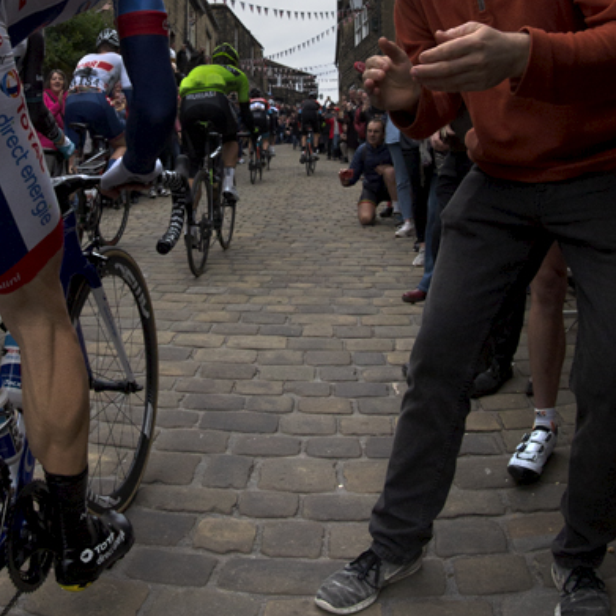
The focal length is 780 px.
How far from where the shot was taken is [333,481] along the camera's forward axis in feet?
10.5

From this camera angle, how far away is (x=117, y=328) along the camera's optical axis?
281 cm

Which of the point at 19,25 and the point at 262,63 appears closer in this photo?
the point at 19,25

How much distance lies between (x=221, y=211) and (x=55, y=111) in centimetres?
329

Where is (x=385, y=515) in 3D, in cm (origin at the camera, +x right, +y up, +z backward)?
(23, -63, -243)

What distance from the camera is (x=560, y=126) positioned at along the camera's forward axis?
2267 mm

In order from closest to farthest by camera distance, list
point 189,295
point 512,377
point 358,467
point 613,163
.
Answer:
point 613,163, point 358,467, point 512,377, point 189,295

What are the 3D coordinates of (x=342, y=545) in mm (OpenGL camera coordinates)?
(113, -819, -2743)

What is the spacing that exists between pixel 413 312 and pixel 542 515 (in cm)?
300

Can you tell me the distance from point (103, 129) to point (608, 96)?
607cm

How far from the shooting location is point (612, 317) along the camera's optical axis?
223 cm

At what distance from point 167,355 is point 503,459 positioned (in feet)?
7.16

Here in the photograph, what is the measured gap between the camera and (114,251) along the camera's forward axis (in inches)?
109

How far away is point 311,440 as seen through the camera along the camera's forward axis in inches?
141

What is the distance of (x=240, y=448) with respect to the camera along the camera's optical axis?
137 inches

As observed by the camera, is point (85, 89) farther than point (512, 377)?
Yes

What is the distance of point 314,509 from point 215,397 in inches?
49.2

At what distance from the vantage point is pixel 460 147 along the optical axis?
460 centimetres

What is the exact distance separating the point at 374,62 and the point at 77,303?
1171 mm

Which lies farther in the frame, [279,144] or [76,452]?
[279,144]

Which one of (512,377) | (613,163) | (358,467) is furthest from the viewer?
(512,377)

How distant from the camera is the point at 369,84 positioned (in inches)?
90.3

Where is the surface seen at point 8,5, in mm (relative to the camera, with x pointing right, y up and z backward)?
(-670, 679, -1684)
